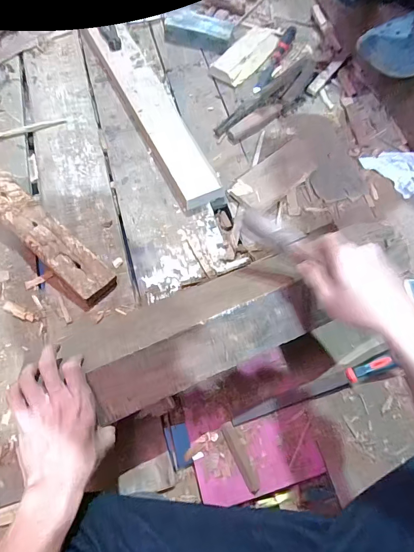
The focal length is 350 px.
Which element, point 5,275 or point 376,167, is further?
point 376,167

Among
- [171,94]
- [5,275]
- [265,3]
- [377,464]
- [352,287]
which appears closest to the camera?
[352,287]

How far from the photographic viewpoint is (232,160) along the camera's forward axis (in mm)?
757

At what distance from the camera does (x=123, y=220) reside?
689mm

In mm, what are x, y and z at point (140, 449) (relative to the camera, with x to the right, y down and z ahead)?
(-99, 258, 525)

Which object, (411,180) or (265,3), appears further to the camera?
(265,3)

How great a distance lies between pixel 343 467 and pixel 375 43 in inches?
30.21

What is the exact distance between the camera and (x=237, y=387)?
56.8 cm

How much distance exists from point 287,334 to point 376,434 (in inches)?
9.48

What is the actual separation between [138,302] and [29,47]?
74.5cm

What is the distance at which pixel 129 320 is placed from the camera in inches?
19.91

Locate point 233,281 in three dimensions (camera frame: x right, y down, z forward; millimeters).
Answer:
(40, 8, 530)

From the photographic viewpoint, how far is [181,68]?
2.863ft

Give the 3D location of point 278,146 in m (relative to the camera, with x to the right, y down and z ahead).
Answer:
(0.158, -0.285, 0.781)

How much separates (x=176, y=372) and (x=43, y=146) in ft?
1.96

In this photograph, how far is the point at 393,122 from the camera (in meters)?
0.82

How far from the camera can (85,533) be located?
35.8 cm

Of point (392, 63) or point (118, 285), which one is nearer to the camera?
point (118, 285)

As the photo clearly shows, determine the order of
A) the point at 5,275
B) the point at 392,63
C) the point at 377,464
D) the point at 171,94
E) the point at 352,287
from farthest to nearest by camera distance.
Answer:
1. the point at 171,94
2. the point at 392,63
3. the point at 5,275
4. the point at 377,464
5. the point at 352,287

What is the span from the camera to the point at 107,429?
0.42 m

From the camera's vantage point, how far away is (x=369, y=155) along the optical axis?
0.77m

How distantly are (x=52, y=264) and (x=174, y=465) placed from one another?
0.37 meters

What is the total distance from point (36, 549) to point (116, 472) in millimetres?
208
